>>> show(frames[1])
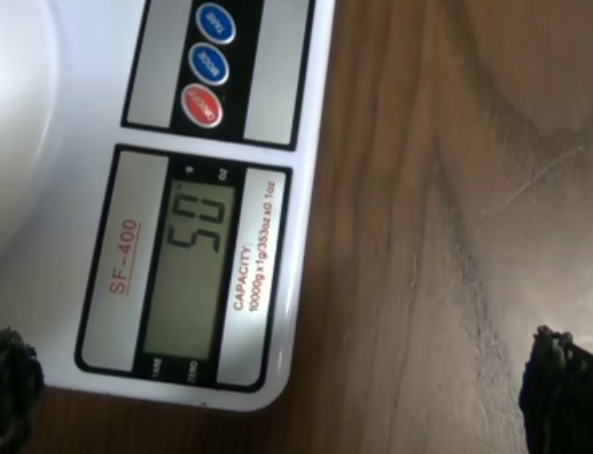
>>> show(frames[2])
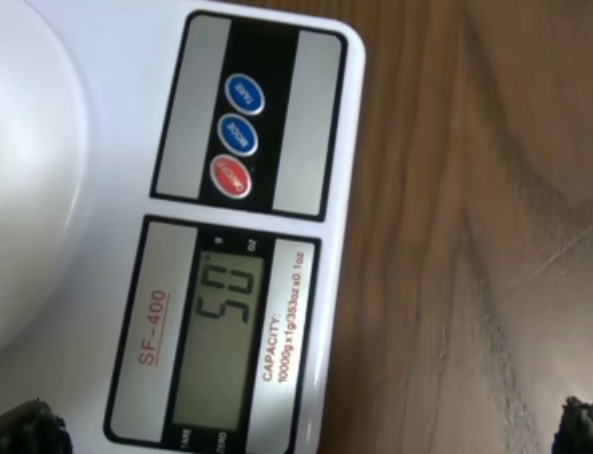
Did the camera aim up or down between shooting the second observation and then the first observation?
down

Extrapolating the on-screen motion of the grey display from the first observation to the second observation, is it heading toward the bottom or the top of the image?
the bottom

